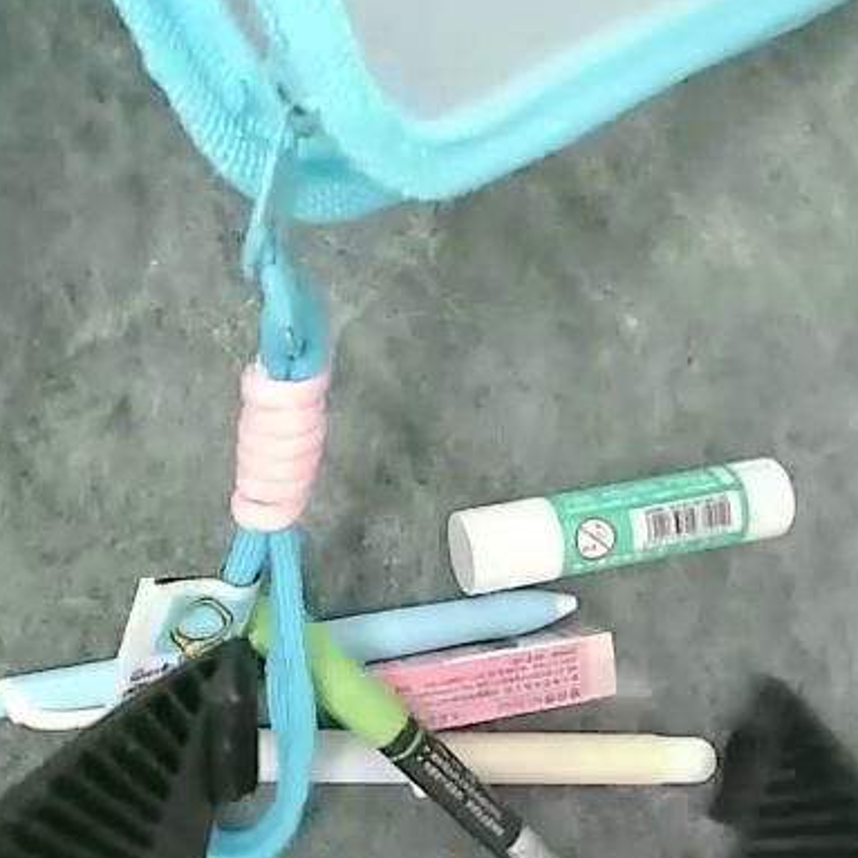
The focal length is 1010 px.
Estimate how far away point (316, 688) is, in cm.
22.3
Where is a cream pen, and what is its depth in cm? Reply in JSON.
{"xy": [554, 758], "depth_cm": 24.1}
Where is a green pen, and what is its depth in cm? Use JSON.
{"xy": [453, 796], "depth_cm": 23.5}
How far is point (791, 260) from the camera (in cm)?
25.4
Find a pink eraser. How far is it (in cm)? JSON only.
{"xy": [498, 679], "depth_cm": 23.4}
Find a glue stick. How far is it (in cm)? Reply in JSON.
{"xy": [621, 523], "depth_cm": 23.6}
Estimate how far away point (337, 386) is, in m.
0.237
